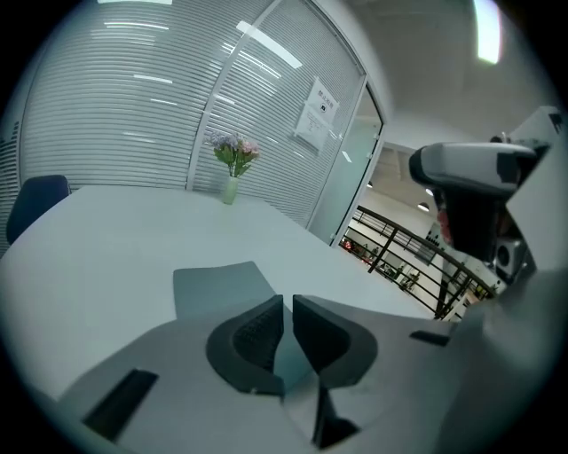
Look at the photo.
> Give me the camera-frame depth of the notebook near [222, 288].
Roughly 193 millimeters.
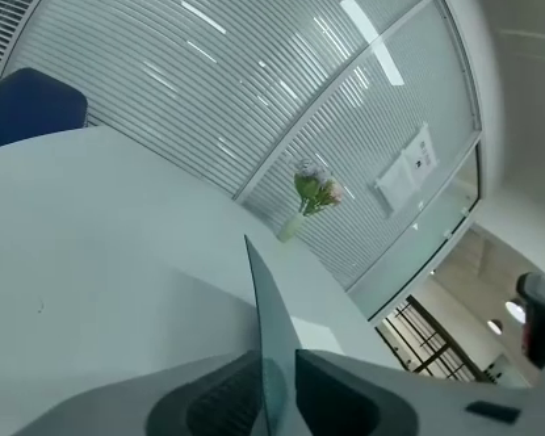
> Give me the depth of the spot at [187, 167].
Roughly 690 millimeters.
